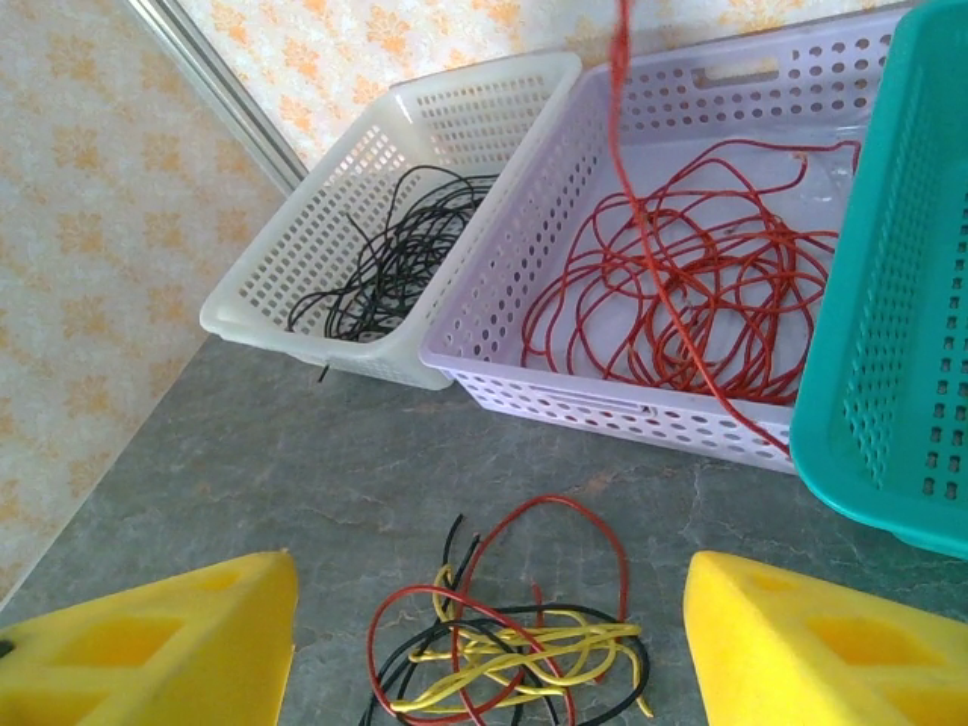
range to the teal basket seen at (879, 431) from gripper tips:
10.8 in
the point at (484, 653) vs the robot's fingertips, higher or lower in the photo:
lower
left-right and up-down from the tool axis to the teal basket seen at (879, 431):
right 7.6 in and down 3.4 in
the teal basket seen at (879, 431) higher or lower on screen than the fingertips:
higher
